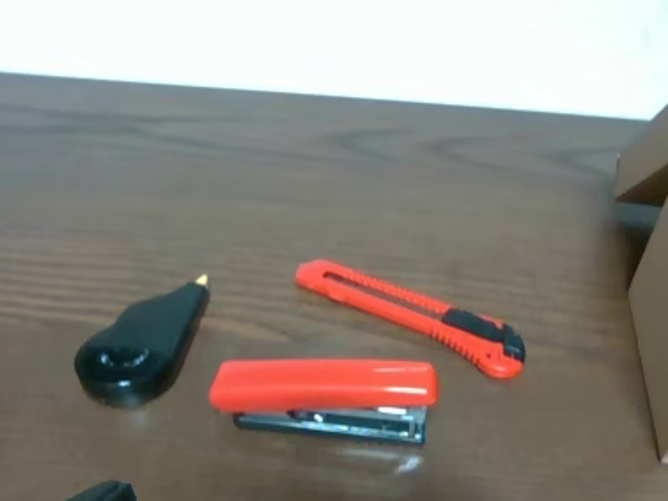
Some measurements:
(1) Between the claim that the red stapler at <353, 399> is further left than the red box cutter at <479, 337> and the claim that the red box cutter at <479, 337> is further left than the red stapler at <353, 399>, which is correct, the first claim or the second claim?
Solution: The first claim.
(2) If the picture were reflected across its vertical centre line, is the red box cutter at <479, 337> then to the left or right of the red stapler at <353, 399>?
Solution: Left.
